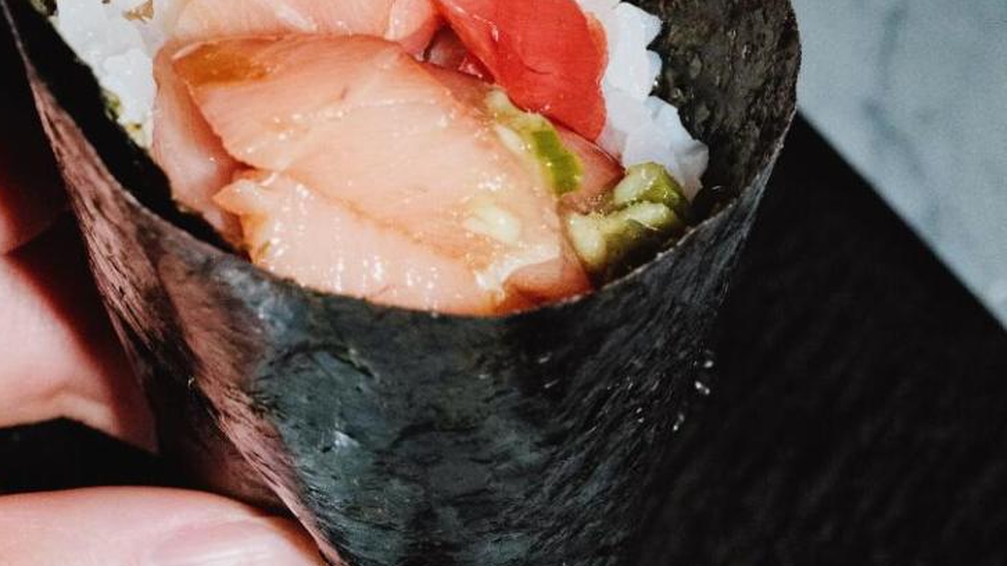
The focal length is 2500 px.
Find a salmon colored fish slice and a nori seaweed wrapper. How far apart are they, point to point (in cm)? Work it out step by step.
Salmon colored fish slice: pixel (383, 150), depth ≈ 19.7 cm
Nori seaweed wrapper: pixel (315, 376), depth ≈ 19.5 cm
Offset across the image ≈ 1.8 cm
Depth offset = 19.7 − 19.5 = 0.2 cm
Straight-line distance = √(offset across the image² + depth offset²) = √(1.8² + 0.2²) = 1.8 cm
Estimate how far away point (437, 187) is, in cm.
19.8
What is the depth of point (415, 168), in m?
0.20
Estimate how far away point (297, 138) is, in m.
0.19
